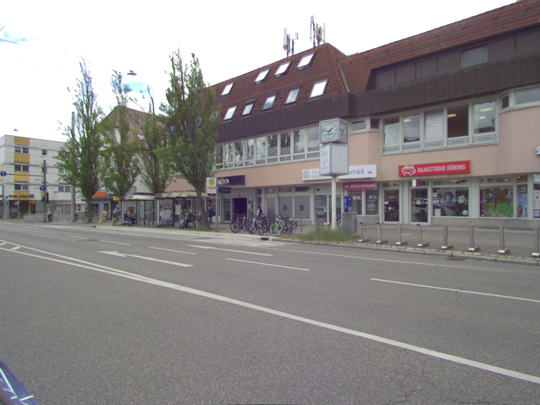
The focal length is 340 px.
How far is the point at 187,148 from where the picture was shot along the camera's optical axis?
23.4 metres

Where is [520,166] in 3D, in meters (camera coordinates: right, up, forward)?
(11.99, 1.65, 16.26)

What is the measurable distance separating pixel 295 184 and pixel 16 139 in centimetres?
6259

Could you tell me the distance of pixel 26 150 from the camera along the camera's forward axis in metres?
67.3

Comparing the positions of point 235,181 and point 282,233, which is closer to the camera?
point 282,233

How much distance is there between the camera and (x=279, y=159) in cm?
2548

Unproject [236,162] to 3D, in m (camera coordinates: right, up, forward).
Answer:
(-2.81, 3.30, 28.55)

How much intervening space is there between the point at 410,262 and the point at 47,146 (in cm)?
7490

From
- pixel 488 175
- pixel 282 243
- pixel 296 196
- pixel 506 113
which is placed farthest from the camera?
pixel 296 196

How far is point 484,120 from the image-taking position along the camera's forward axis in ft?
60.0

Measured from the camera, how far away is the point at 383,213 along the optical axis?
2197 centimetres

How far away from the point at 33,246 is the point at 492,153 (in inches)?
851

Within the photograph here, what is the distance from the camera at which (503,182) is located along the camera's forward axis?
58.6 ft

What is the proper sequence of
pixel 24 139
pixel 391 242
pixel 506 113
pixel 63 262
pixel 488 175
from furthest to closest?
pixel 24 139, pixel 488 175, pixel 506 113, pixel 391 242, pixel 63 262

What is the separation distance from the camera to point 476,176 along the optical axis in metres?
18.6

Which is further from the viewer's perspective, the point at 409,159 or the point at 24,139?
the point at 24,139

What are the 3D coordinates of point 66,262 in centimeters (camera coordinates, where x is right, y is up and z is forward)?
(-551, -157, 907)

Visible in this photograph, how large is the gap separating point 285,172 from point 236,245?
11.8 m

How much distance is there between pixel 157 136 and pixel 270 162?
976 cm

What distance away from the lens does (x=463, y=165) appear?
18.2m

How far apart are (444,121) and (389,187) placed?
16.0ft

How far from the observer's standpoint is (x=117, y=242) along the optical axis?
14949 millimetres
